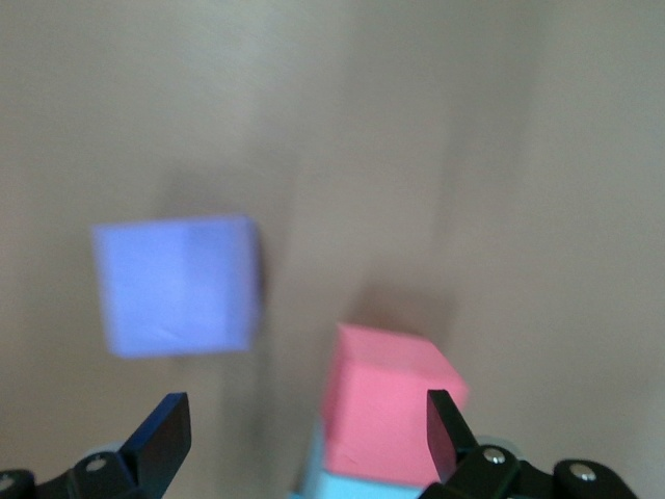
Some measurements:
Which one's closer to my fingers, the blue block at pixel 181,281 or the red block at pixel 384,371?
The red block
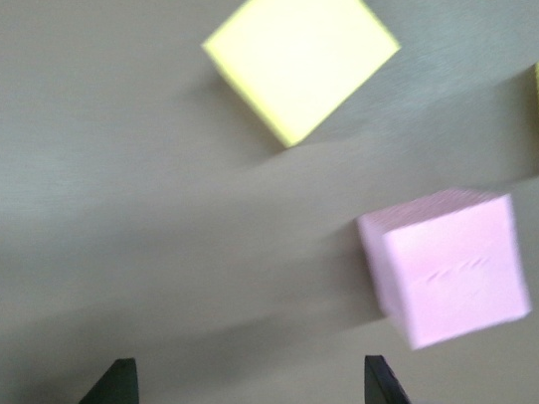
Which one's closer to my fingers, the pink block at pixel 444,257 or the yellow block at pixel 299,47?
The pink block
